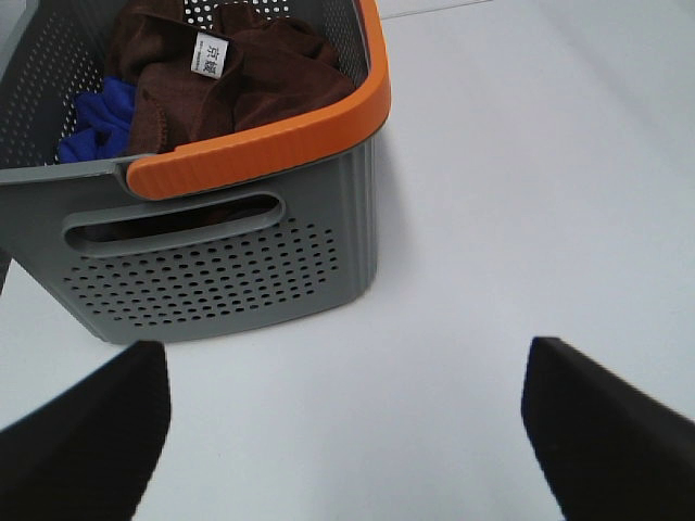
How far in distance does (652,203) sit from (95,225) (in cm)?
43.6

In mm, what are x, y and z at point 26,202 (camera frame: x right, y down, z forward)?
(-164, -18, 279)

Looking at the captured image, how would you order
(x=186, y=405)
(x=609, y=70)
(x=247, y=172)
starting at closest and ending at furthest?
(x=247, y=172) → (x=186, y=405) → (x=609, y=70)

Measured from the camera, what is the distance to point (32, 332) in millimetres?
435

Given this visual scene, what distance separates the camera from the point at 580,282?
42.0 cm

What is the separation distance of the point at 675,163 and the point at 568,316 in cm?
20.4

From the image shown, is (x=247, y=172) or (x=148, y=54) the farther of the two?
(x=148, y=54)

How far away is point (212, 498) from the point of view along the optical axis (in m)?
0.343

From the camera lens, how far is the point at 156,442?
113 mm

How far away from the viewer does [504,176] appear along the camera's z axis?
19.71 inches

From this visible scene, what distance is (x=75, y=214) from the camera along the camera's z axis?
288 mm

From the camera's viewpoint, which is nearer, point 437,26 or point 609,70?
point 609,70

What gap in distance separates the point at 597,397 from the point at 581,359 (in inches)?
0.58

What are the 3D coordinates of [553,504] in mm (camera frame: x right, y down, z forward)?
(124, 160, 324)

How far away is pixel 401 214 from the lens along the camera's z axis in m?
0.483

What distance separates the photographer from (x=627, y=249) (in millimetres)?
436

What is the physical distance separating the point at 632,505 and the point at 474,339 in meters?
0.322

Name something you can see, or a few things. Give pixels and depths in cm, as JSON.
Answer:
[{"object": "dark reddish-brown towel", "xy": [234, 81], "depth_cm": 44.3}, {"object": "blue cloth", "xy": [92, 124], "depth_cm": 46.3}]
